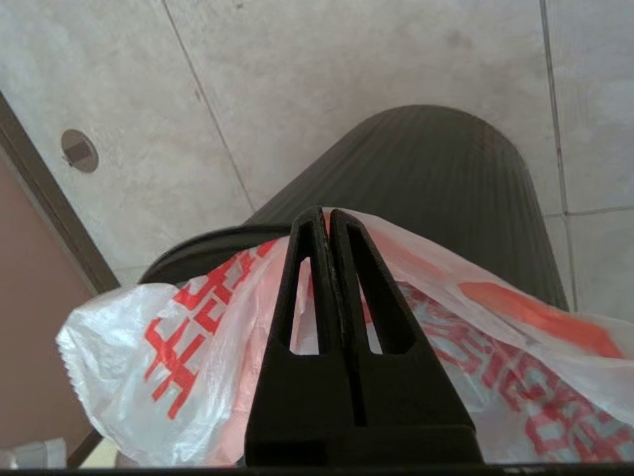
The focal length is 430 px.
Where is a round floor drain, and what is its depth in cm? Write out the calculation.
Pixel: (79, 151)
Edge pixels: (63, 132), (94, 170)
Span in pixels = √((94 − 63)² + (170 − 132)²) = 49 px
Physical span ≈ 6.2 cm
Depth = focal length × physical span ÷ span in pixels = 430 × 6.2 ÷ 49 = 54.4 cm
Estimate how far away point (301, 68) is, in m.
0.39
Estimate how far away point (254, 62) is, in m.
0.41
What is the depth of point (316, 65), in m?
0.38
